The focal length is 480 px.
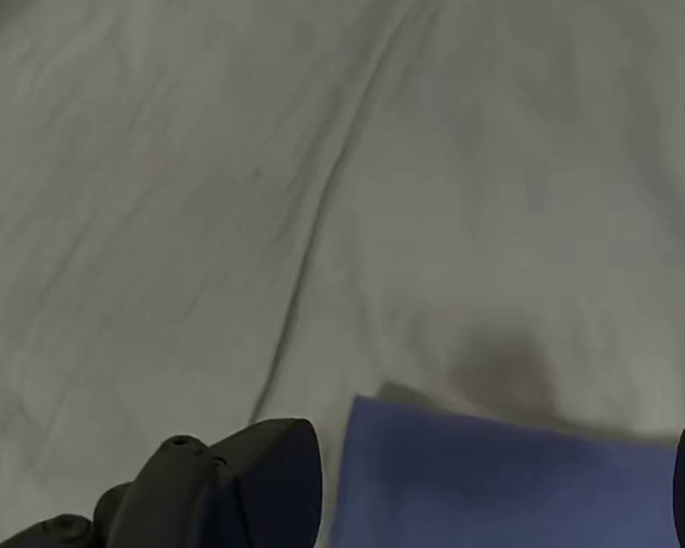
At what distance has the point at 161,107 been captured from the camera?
9.04 inches

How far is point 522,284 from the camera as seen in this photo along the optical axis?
160 millimetres

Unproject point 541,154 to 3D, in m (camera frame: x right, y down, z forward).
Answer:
(0.082, -0.050, 0.183)

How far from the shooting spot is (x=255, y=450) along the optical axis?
3.68 inches

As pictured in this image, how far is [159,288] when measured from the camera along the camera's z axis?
0.184 metres

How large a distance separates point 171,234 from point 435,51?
15.2cm

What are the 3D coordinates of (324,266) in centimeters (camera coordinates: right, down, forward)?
(-0.7, -0.2, 17.6)

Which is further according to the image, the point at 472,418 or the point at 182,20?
the point at 182,20

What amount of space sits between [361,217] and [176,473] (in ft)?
0.405

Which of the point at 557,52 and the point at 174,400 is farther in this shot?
the point at 557,52

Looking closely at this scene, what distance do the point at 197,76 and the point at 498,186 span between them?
16.7 cm

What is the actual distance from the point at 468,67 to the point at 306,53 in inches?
3.32

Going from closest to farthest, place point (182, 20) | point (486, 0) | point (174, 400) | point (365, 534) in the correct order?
1. point (365, 534)
2. point (174, 400)
3. point (486, 0)
4. point (182, 20)

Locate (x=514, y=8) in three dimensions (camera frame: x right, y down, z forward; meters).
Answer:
(0.090, -0.151, 0.229)

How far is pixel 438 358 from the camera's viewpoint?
0.155 metres

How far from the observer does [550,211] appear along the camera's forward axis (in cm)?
17.0

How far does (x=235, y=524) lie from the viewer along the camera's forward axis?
7.7 cm

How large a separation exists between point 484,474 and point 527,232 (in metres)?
0.089

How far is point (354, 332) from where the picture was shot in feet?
0.537

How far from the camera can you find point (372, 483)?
140 millimetres

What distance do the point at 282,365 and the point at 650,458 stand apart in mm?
126

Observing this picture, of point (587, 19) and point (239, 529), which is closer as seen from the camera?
point (239, 529)

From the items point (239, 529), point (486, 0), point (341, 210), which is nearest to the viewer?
point (239, 529)
